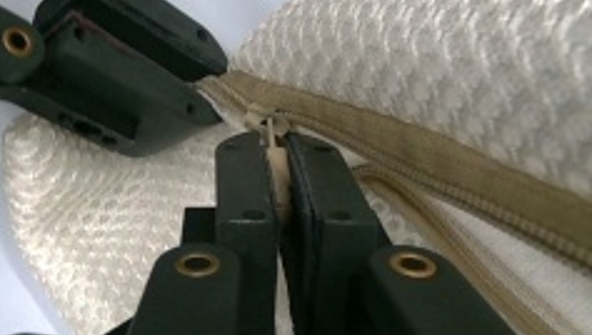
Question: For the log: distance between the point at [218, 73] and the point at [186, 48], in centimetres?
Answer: 0.9cm.

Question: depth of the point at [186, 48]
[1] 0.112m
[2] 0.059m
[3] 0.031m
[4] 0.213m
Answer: [1] 0.112m

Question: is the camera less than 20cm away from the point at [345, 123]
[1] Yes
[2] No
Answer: [1] Yes

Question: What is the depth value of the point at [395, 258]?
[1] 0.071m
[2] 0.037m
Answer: [1] 0.071m

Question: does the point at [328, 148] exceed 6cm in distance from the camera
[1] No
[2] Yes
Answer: [2] Yes

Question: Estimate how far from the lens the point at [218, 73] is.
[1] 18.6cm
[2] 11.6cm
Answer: [2] 11.6cm

